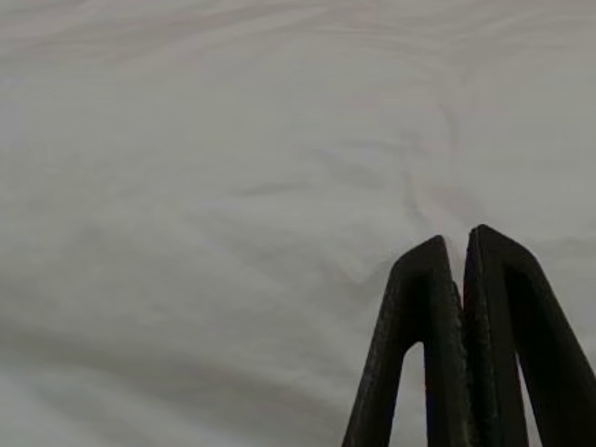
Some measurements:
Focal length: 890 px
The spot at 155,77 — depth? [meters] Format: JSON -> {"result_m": 0.558}
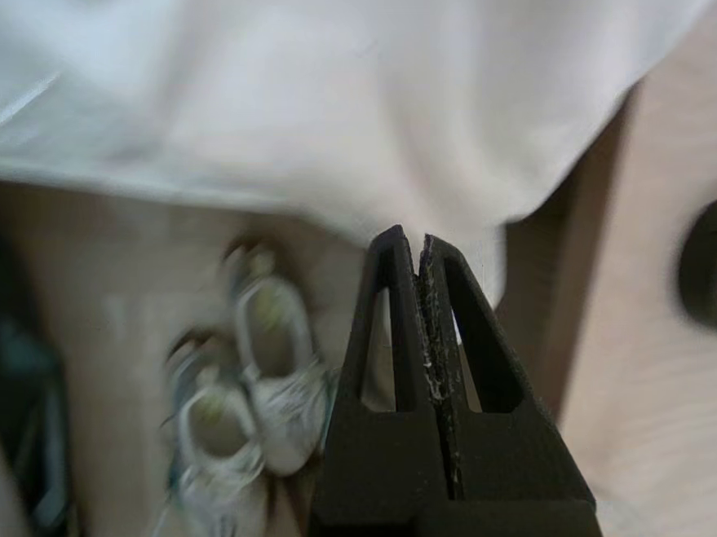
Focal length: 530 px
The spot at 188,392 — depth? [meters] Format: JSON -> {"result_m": 0.648}
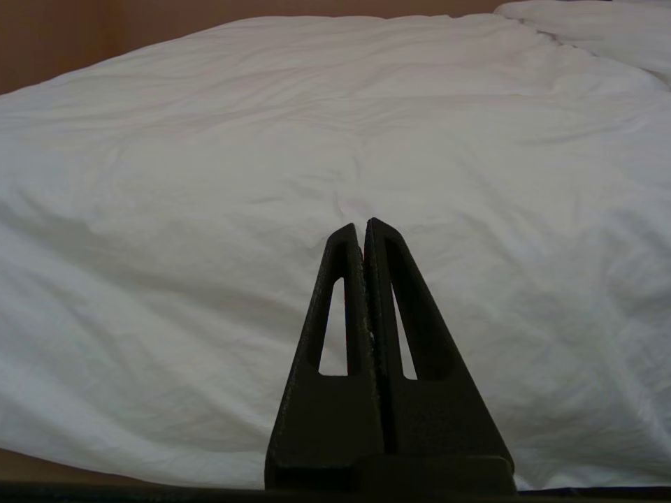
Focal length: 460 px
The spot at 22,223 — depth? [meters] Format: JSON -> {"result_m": 0.493}
